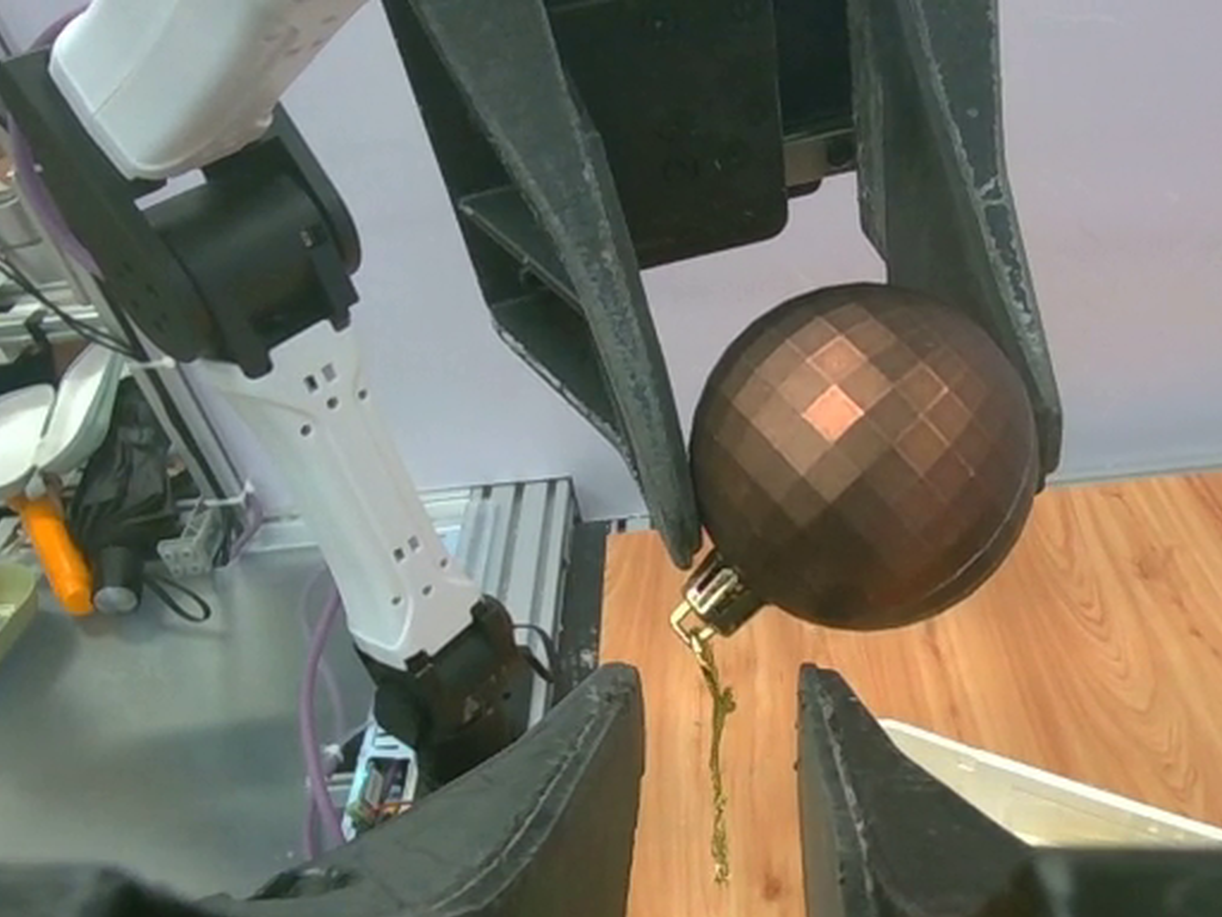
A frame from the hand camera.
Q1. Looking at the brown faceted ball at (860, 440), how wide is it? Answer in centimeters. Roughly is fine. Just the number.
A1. 4

